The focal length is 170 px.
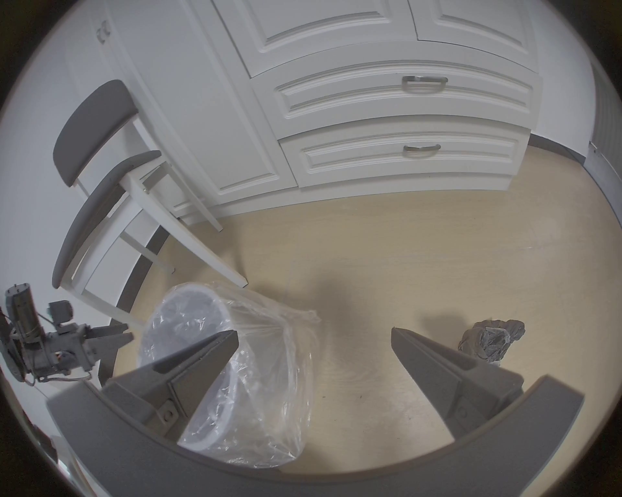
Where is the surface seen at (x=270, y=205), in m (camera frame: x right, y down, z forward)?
(-0.168, -0.180, 0.679)

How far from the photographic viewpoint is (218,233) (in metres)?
0.72

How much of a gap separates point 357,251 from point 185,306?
0.41m

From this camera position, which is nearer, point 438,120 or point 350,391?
point 350,391

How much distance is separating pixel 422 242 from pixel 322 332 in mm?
342

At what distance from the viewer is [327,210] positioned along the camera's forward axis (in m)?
0.58

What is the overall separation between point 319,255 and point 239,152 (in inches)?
16.55

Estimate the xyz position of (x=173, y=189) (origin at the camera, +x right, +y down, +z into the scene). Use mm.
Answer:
(-660, -286, 639)

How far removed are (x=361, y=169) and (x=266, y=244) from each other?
39.8 centimetres

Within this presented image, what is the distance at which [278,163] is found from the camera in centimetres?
50.1

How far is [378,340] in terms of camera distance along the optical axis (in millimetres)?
310

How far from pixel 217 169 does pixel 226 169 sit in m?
0.04

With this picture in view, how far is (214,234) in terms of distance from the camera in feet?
2.38

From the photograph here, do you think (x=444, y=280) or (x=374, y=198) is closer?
(x=444, y=280)

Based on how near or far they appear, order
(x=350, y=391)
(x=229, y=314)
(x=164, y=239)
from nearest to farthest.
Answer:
(x=229, y=314)
(x=350, y=391)
(x=164, y=239)

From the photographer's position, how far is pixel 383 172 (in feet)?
1.53

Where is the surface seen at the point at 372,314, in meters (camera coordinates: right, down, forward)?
(0.135, 0.145, 0.344)

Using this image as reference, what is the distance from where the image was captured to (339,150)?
435 millimetres

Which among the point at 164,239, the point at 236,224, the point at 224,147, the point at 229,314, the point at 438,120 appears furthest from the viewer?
the point at 164,239

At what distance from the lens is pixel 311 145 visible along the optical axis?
0.43 metres

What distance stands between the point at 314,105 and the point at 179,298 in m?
0.49

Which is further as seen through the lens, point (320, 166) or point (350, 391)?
point (320, 166)

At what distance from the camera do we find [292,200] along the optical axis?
0.64 m
